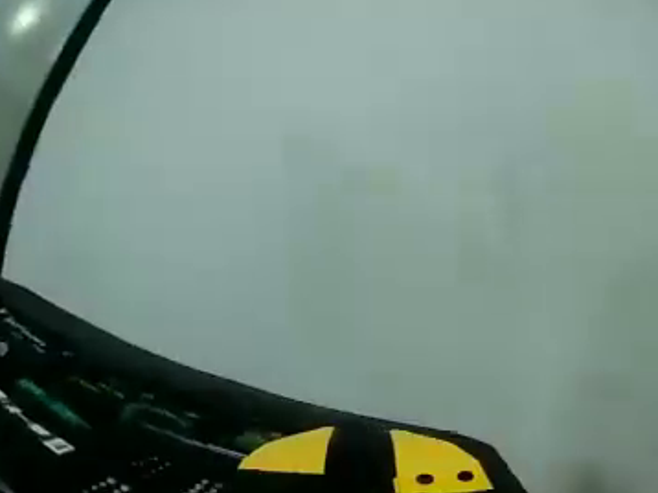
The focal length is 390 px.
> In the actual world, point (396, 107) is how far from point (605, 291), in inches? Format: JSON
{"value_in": 18.5}
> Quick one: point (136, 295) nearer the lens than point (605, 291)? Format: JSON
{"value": false}
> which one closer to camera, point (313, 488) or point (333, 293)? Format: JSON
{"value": "point (313, 488)"}
